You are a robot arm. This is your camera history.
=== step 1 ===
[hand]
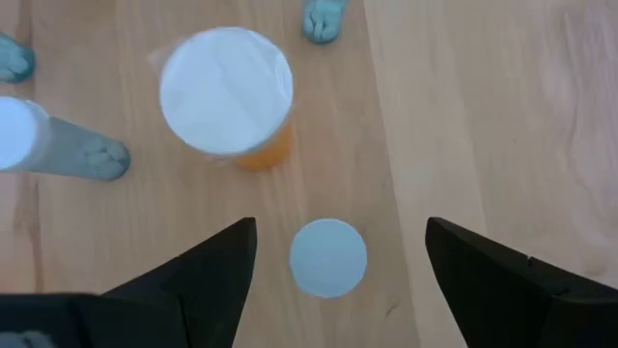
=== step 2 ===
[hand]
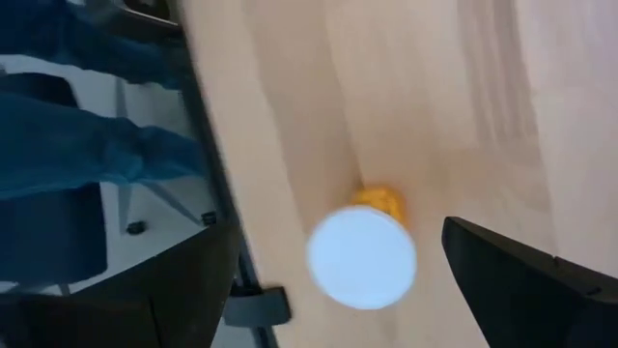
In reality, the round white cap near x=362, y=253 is 46 millimeters wide.
